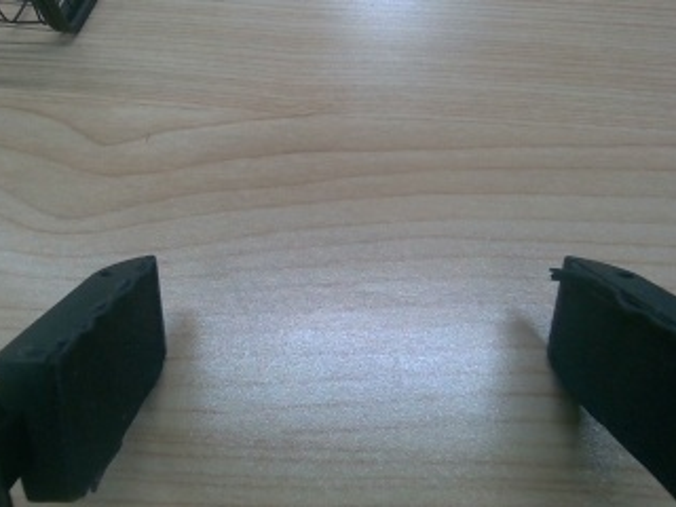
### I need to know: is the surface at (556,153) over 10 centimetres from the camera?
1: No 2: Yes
2

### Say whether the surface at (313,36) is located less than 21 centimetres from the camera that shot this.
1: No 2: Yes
2

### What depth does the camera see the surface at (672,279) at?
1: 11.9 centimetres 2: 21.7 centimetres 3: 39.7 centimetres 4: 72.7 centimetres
1

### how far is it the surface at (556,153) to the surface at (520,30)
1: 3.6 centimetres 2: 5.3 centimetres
2

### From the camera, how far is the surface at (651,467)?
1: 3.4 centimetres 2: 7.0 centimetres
2

